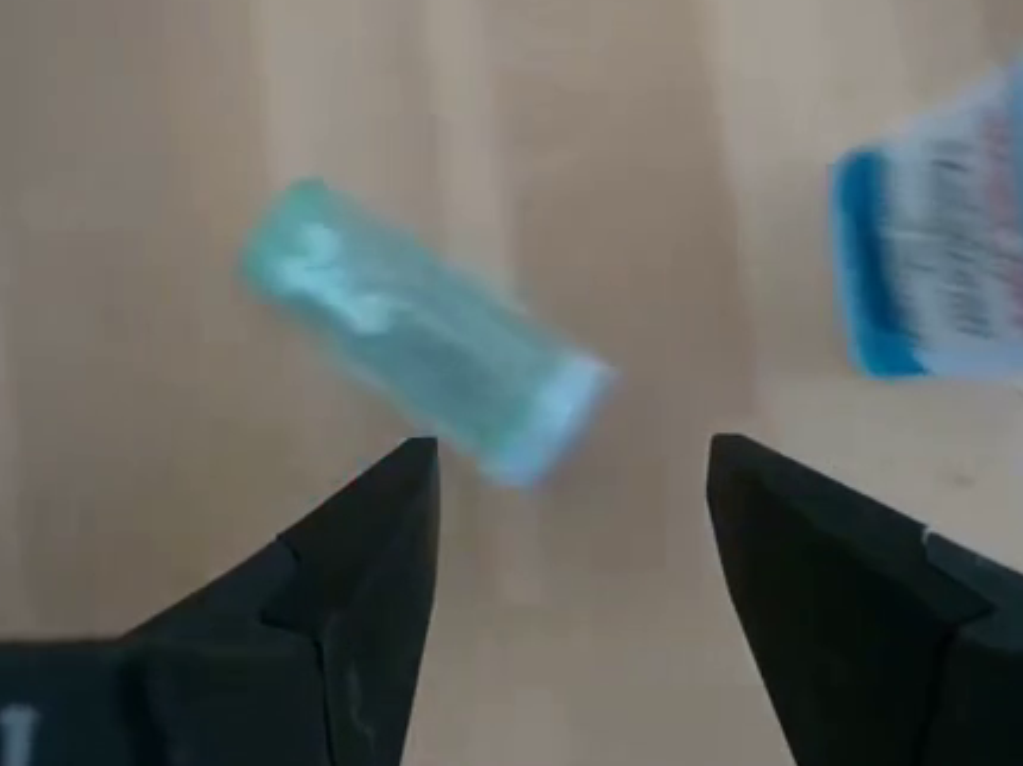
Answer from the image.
longest dimension the small teal bottle at <422, 329>
[cm]
Answer:
roughly 7.3 centimetres
The small teal bottle at <422, 329>: how wide (cm)?
Answer:
roughly 2.7 centimetres
